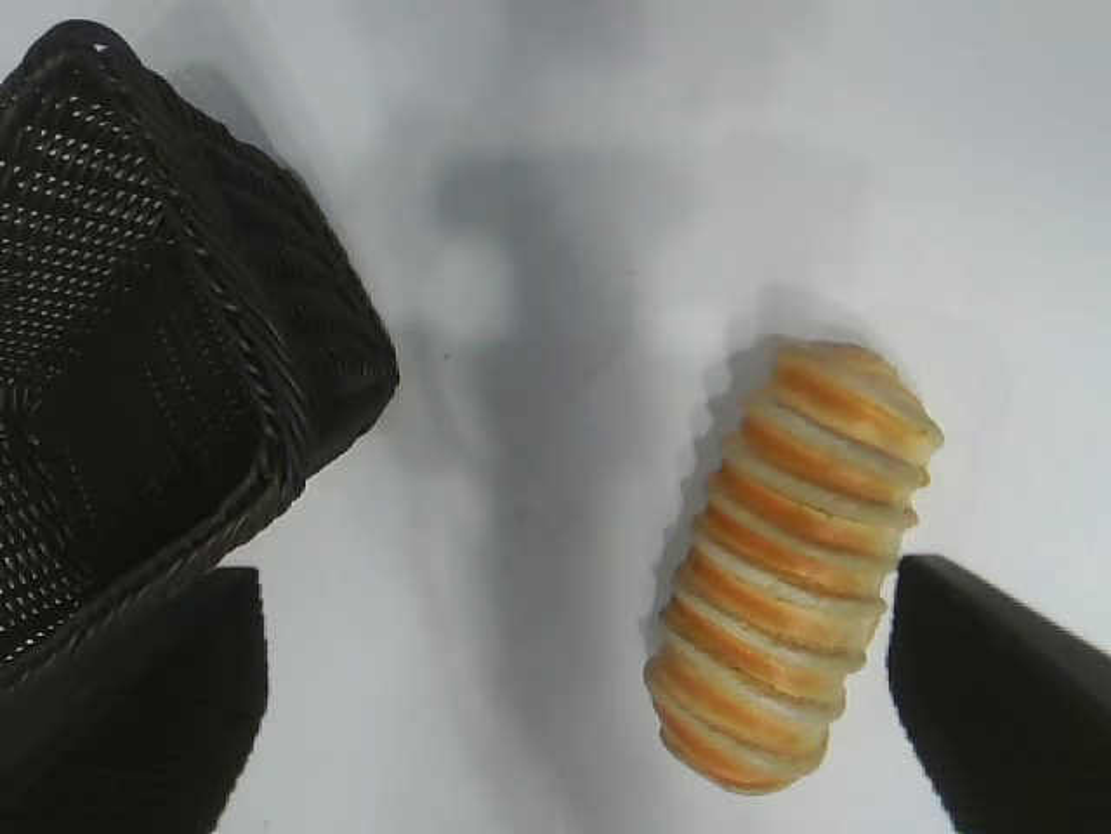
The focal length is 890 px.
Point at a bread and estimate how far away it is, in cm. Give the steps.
Location: (788, 563)
Edges: (710, 780), (867, 351)
Size in the image = sqrt((867 - 710)**2 + (780 - 351)**2) = 457 px
True size ~ 13.9 cm
Distance = focal length * true size / size in the image = 890 * 13.9 / 457 = 27.1 cm
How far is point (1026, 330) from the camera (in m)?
0.271
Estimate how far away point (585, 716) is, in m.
0.329
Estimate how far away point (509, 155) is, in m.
0.345
